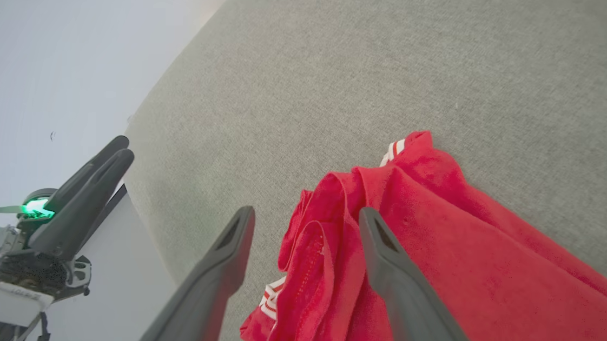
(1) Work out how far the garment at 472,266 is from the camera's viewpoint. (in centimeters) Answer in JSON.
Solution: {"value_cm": 14}
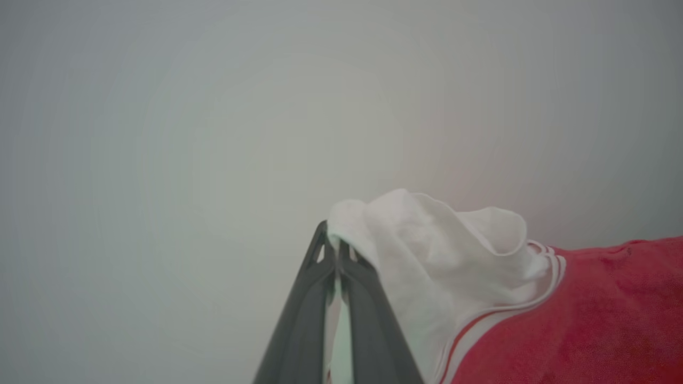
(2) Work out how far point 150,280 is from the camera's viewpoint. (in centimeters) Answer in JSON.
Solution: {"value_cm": 26}
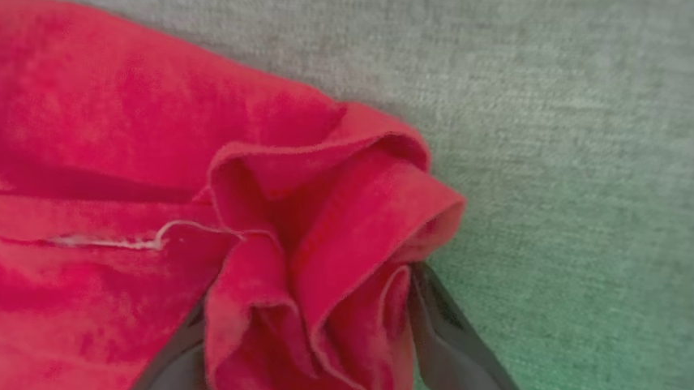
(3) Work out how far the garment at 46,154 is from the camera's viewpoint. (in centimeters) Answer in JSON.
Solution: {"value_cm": 9}
